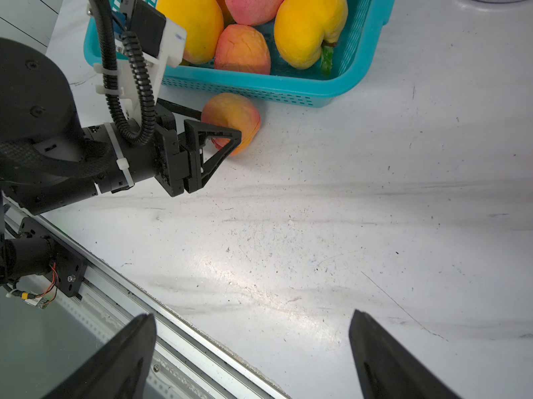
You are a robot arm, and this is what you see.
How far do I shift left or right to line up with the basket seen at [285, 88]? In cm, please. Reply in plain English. The left-right offset of the basket seen at [285, 88] with respect to the end effector is 2.9cm to the right.
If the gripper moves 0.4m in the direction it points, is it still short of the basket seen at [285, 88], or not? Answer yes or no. No.
